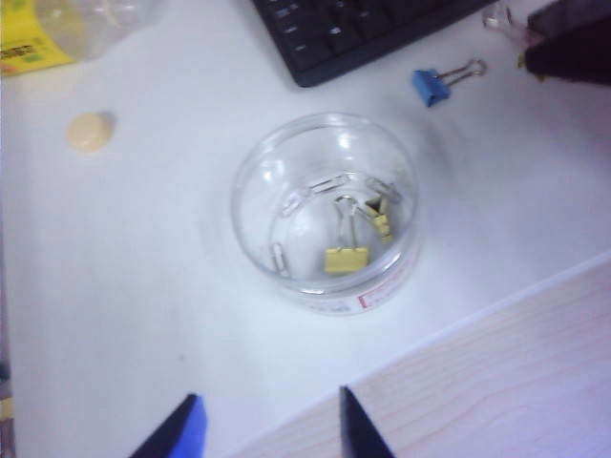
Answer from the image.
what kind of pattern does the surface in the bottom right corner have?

pale wood grain

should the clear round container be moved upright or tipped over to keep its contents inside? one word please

upright

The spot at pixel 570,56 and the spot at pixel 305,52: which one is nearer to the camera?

the spot at pixel 570,56

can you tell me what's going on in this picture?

a gripper is over a white surface with a clear round container holding yellow binder clips and some paper clips, with a blue binder clip, a black keyboard and a clear bottle nearby.

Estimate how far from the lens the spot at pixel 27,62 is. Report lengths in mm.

394 millimeters

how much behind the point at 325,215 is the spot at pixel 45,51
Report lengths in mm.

95 millimeters

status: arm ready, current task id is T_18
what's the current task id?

T_18

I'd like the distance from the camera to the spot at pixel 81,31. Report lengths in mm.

376 millimeters

